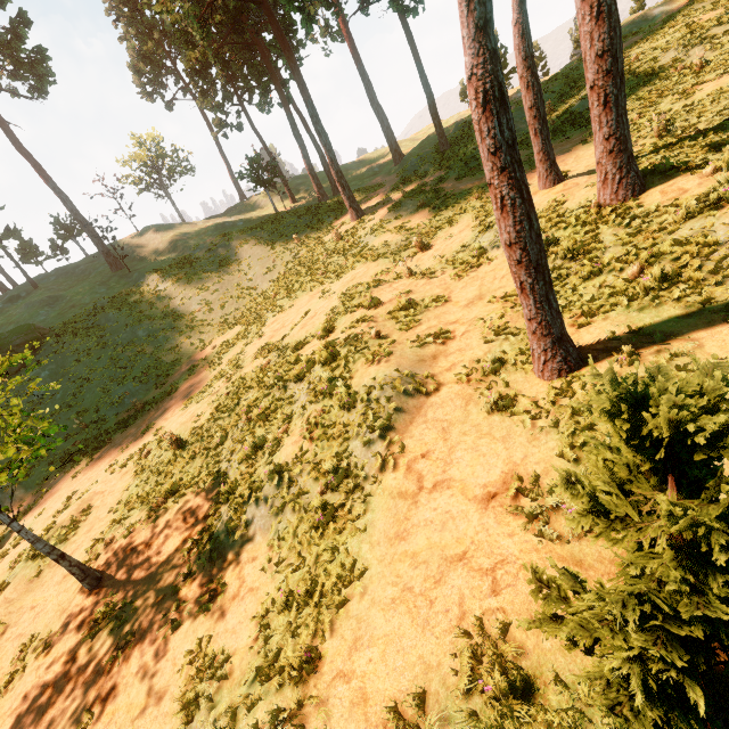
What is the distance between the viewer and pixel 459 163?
23359mm

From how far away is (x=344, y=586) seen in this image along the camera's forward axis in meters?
5.79

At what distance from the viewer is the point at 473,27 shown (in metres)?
4.73

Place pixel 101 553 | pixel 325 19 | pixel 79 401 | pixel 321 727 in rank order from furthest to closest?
pixel 325 19, pixel 79 401, pixel 101 553, pixel 321 727

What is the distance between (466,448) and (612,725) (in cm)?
381

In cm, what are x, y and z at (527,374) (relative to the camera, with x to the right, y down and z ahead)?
(331, 20, 738)

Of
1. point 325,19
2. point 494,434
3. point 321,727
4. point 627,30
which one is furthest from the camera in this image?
point 325,19

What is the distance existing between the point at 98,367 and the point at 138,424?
947 centimetres

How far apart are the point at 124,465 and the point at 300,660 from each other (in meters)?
13.9

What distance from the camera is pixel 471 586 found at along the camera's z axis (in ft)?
15.8

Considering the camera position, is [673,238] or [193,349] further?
[193,349]

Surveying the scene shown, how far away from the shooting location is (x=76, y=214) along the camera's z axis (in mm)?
34938

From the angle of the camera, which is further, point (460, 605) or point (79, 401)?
point (79, 401)

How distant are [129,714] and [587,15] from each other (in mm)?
17137

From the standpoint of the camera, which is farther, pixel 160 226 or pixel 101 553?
pixel 160 226

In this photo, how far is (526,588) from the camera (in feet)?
14.9

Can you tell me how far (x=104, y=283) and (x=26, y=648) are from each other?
33912 millimetres

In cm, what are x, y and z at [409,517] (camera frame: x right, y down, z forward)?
(76, 257, 612)

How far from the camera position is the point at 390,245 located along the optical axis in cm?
1867

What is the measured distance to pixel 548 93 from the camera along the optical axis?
24.8 meters

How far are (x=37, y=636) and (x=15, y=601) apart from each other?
2595mm

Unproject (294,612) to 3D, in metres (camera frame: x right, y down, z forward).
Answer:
(-1.17, 4.13, 6.07)

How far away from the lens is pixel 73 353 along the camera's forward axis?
26.8m
